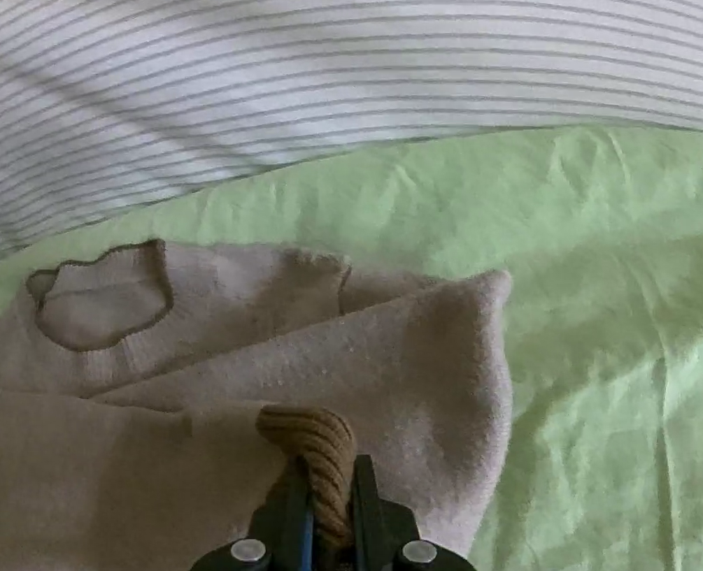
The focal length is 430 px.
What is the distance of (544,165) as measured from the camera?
0.721 ft

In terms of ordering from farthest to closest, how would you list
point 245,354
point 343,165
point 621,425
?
point 343,165 > point 245,354 > point 621,425

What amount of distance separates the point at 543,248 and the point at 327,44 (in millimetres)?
154

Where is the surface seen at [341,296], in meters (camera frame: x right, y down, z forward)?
(-0.005, 0.005, 0.210)

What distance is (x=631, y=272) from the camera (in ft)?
0.624

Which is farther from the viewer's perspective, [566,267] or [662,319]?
[566,267]

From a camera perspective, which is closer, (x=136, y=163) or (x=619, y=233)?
(x=619, y=233)

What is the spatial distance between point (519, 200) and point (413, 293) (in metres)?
0.081

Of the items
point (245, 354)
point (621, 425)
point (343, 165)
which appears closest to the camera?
point (621, 425)

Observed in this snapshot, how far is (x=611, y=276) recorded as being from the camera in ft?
0.632

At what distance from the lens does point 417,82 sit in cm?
21.9

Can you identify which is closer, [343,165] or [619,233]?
[619,233]

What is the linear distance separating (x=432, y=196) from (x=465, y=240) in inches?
1.22

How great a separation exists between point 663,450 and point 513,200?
146mm

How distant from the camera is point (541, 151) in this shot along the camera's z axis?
0.730ft

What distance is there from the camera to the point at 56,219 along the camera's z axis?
28.7 centimetres

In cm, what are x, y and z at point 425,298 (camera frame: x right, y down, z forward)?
(3.2, 0.5, 18.8)

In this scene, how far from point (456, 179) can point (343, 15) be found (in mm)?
107

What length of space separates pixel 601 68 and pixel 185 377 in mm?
289

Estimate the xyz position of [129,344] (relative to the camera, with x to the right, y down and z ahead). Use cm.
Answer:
(-13.6, 3.3, 23.8)

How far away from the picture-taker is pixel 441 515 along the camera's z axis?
0.131 meters

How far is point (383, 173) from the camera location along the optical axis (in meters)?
0.239

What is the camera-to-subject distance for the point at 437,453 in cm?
14.7
